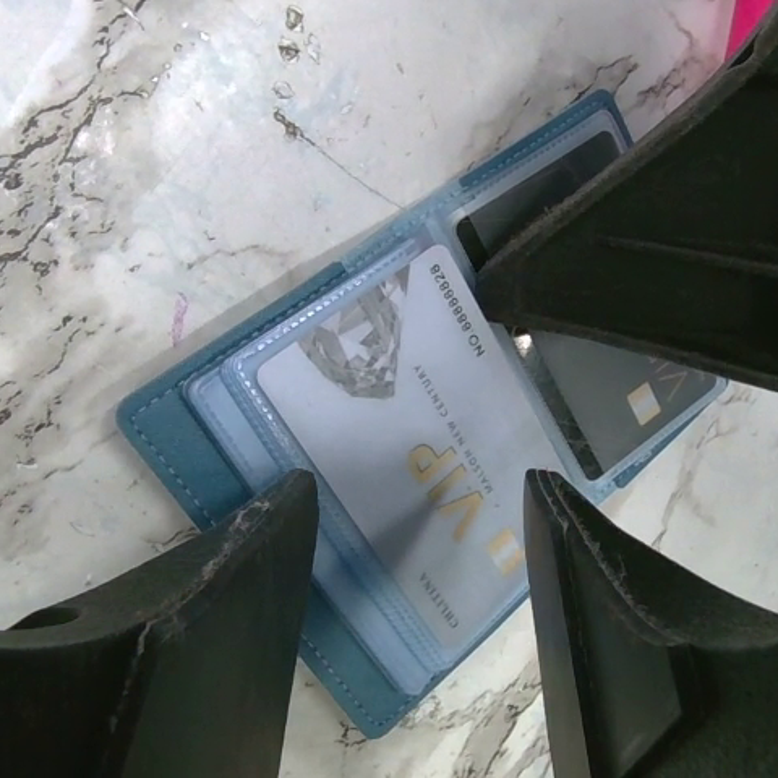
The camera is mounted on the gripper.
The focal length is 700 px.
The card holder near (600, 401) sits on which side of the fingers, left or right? Right.
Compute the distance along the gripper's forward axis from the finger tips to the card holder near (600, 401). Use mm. About 46 millimeters.
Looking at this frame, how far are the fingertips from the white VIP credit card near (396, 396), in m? About 0.026 meters.
